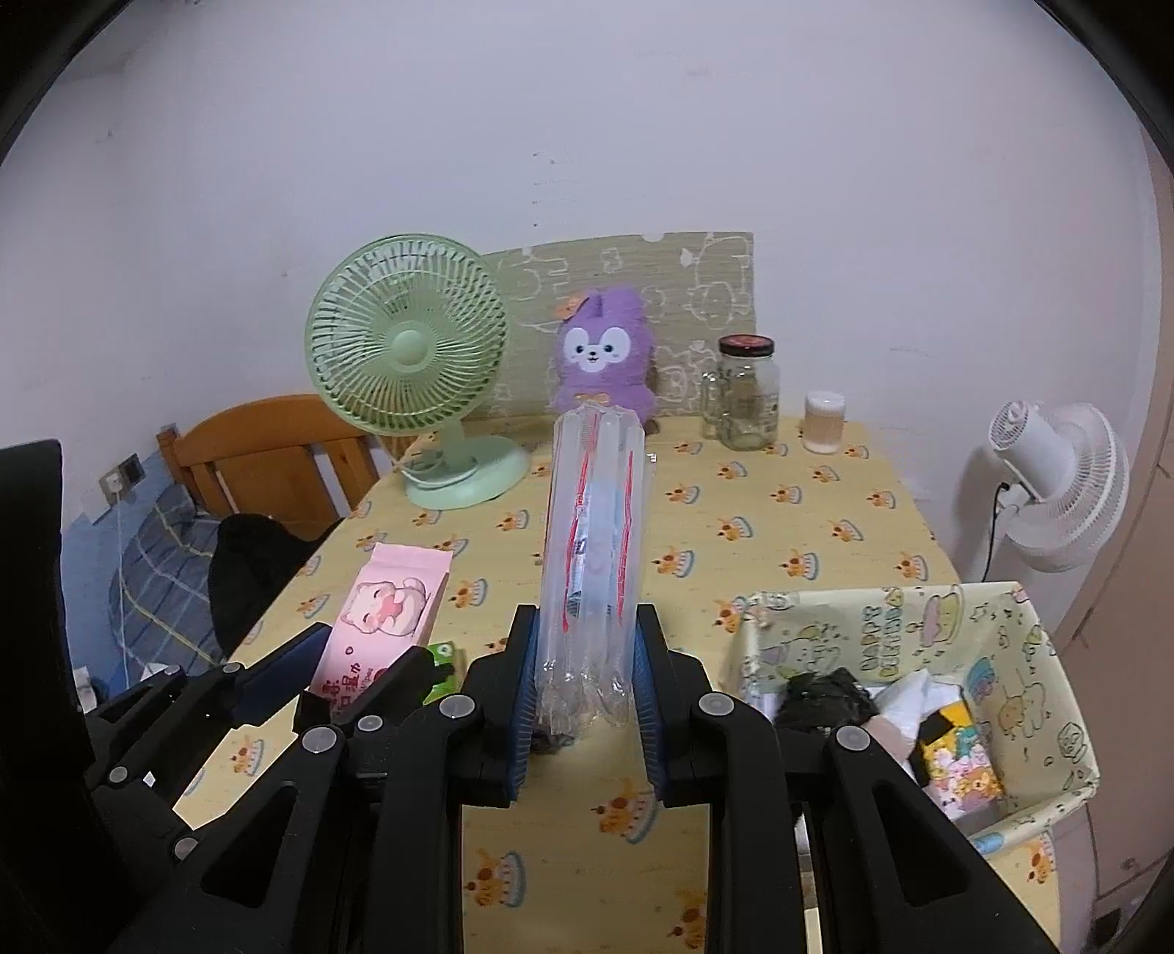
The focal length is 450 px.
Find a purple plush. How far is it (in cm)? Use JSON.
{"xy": [605, 343], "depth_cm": 55.2}
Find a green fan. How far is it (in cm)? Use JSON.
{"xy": [409, 323], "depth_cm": 37.6}
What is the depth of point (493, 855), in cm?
20.0
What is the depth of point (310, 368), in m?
0.379
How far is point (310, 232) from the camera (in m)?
0.569
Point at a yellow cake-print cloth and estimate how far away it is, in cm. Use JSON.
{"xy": [585, 866], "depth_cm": 19.2}
